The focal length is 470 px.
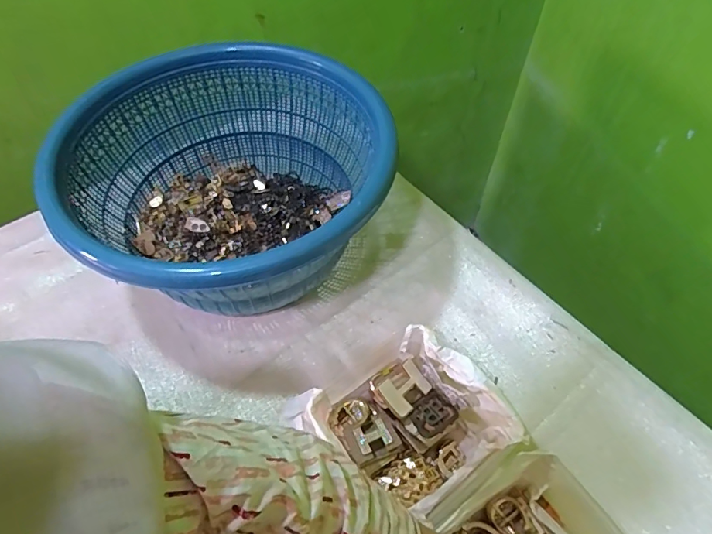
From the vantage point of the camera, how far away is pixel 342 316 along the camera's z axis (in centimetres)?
61.9

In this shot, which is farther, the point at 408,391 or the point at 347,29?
the point at 347,29

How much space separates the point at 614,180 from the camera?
1025mm

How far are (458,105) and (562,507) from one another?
105.6 cm

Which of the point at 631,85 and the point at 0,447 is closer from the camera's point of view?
the point at 0,447

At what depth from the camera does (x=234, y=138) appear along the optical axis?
0.72 m

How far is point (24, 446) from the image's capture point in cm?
18.0

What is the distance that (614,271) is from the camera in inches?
42.50

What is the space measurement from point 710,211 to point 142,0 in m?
1.20

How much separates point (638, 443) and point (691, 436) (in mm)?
65

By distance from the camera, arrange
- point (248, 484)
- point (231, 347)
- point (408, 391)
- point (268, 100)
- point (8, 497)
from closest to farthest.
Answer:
point (8, 497) < point (248, 484) < point (408, 391) < point (231, 347) < point (268, 100)

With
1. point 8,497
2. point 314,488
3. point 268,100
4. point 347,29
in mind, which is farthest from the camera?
point 347,29

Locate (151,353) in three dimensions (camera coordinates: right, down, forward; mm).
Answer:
(-257, 108, 589)

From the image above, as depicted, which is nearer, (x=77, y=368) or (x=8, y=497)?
(x=8, y=497)

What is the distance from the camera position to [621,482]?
1.615 ft

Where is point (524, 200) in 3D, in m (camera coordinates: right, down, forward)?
(0.490, -0.193, 1.368)

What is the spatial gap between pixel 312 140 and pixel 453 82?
2.191 feet

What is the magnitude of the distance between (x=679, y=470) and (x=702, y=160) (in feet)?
1.87

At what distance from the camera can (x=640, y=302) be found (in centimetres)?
102.5

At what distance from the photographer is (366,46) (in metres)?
1.07

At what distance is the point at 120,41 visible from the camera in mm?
1099

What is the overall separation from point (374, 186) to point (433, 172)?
3.398ft

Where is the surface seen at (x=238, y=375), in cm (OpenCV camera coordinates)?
(-14.2, 13.1, 56.7)
